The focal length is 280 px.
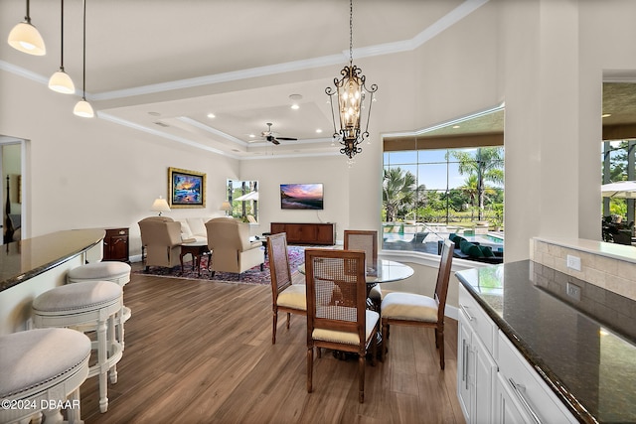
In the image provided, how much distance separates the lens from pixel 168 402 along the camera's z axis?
5.91 ft

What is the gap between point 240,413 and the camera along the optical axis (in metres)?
1.71

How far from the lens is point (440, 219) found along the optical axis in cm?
346

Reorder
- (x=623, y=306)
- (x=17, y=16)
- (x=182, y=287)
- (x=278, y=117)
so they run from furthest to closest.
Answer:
1. (x=278, y=117)
2. (x=182, y=287)
3. (x=17, y=16)
4. (x=623, y=306)

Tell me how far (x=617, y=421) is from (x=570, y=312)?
645 millimetres

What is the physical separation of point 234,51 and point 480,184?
3368 mm

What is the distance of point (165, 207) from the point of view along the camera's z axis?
6223 millimetres

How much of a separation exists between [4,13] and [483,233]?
563cm

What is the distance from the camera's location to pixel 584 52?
2.06 metres

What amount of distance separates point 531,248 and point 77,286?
9.89ft

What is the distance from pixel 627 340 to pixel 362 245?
2.38 metres

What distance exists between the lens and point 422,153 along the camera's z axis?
3.53m

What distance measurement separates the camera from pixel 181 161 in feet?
24.3

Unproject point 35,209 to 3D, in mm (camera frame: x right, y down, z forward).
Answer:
(-4432, -47, 4352)

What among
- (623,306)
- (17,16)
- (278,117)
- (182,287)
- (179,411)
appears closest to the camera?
(623,306)

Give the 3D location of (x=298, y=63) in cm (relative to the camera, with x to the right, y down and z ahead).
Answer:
(-26, -198, 370)

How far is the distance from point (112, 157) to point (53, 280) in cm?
469

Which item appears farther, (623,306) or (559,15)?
(559,15)

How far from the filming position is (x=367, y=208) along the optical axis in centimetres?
373

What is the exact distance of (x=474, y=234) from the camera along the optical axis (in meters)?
3.13

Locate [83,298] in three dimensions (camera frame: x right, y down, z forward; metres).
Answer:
(-1.29, 0.48, 1.53)

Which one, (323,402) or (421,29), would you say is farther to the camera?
(421,29)

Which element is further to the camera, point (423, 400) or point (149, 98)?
point (149, 98)
